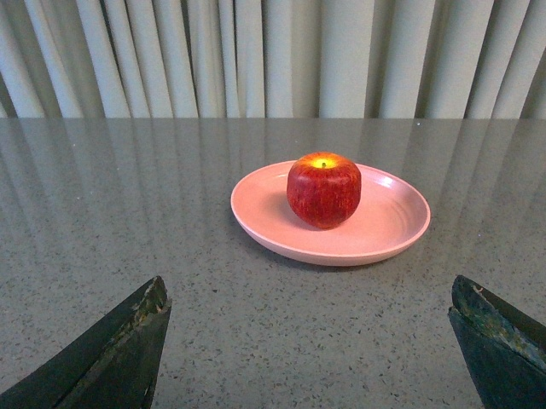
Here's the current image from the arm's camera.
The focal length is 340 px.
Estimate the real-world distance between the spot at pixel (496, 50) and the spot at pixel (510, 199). 0.400 m
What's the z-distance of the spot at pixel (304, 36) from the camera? 0.653 m
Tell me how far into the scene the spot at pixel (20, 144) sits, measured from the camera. 0.567 m
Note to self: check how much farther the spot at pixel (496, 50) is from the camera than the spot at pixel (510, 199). 0.236 m
